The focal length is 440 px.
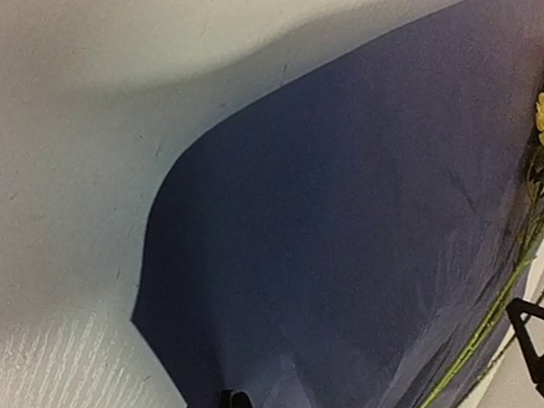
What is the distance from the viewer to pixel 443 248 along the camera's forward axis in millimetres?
262

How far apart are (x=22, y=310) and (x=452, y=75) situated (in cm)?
22.0

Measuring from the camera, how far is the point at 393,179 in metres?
0.192

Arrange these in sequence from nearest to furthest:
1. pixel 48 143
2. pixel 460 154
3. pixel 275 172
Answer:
pixel 48 143 → pixel 275 172 → pixel 460 154

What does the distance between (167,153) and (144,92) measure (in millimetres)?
17

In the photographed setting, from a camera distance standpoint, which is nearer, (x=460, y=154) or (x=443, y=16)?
(x=443, y=16)

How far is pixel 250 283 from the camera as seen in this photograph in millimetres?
142

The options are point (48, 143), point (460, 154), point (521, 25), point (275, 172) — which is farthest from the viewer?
point (521, 25)

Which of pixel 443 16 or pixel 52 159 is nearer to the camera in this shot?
pixel 52 159

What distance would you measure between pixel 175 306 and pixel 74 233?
4.0cm

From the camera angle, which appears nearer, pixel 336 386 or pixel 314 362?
pixel 314 362

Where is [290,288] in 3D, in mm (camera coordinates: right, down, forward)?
(7, 30, 157)

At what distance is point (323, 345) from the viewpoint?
0.610ft

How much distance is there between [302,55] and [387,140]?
65 mm

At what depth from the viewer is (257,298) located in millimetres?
146

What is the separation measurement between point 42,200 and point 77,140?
16mm

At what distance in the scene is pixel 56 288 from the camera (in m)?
0.098

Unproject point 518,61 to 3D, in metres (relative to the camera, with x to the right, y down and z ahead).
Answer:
(0.196, -0.107, 0.297)

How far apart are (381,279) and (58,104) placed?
0.168m

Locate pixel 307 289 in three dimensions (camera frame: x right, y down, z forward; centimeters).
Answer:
(1.4, 3.2, 16.5)

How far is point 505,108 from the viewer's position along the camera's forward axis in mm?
292

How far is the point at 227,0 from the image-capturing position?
0.108 meters

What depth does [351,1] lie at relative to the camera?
143 mm
